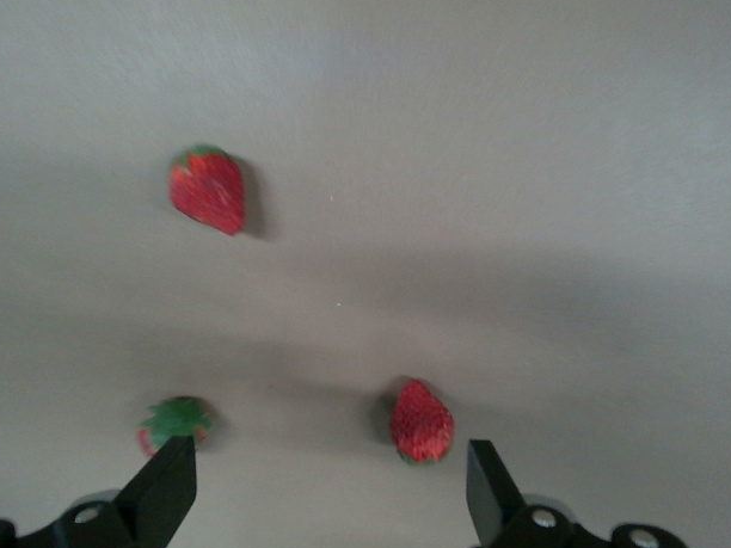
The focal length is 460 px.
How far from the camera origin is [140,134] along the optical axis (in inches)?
8.31

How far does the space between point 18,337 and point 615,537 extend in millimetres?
272

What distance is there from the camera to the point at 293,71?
0.668 feet

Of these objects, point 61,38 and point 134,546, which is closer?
point 134,546

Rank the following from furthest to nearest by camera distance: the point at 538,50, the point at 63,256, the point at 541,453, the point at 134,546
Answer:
1. the point at 541,453
2. the point at 63,256
3. the point at 538,50
4. the point at 134,546

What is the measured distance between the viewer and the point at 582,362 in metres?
0.237

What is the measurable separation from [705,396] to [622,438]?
4.7cm

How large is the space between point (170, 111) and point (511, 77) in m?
0.153

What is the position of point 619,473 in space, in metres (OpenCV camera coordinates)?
(0.141, 0.111, 0.252)

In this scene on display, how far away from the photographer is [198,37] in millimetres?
201

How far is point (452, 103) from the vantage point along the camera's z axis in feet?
0.678

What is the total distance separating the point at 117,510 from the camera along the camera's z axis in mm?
110

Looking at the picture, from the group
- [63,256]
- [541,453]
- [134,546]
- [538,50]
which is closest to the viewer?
[134,546]

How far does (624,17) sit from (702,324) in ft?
0.498

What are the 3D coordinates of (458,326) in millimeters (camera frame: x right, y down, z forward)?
(47, 27, 233)

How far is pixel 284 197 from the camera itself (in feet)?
0.715

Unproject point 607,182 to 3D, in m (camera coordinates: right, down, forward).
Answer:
(0.113, -0.043, 0.214)

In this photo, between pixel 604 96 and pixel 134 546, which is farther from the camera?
pixel 604 96

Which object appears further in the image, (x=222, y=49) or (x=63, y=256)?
(x=63, y=256)

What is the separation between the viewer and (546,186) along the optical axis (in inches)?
8.47

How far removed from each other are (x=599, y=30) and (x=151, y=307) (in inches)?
9.60

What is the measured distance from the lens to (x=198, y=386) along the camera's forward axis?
24.2 centimetres

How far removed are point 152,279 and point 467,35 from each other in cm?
18.6
